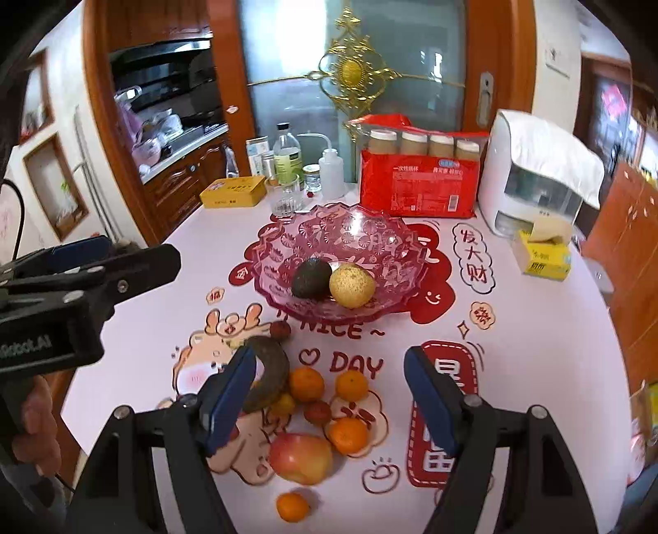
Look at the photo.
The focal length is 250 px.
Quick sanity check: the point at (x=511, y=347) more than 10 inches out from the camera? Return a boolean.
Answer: True
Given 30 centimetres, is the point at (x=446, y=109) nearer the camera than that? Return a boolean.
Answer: False
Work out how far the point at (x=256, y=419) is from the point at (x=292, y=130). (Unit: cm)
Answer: Approx. 72.9 centimetres
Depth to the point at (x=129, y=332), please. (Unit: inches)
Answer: Approx. 14.8 inches
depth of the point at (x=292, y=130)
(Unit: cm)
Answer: Approx. 64.5 centimetres
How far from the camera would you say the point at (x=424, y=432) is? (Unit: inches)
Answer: Approx. 10.1 inches
